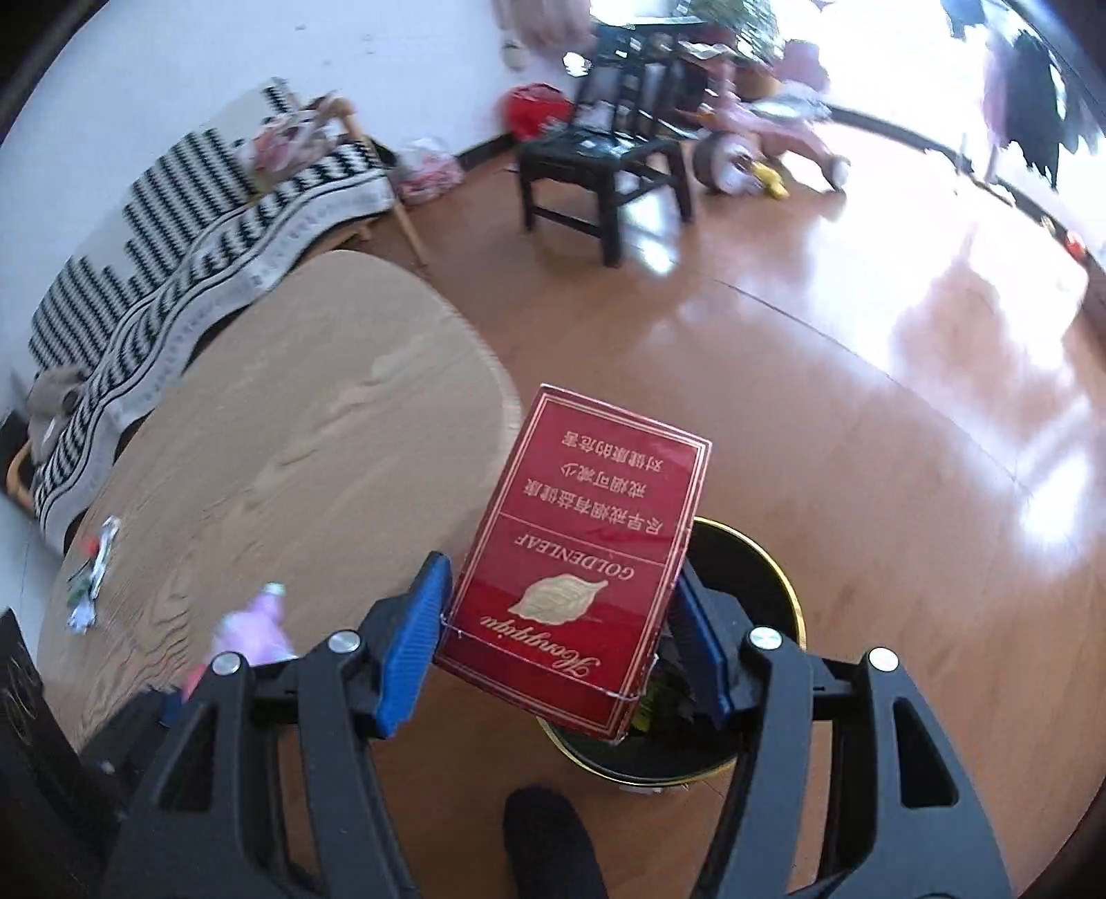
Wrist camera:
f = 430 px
Question: Find the true width of the red carton.
Answer: 5.3 centimeters

